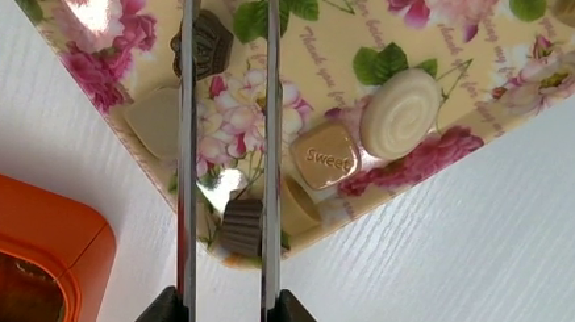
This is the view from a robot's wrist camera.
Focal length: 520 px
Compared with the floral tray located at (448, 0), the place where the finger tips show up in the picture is lower.
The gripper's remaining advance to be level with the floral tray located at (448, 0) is 114 mm.
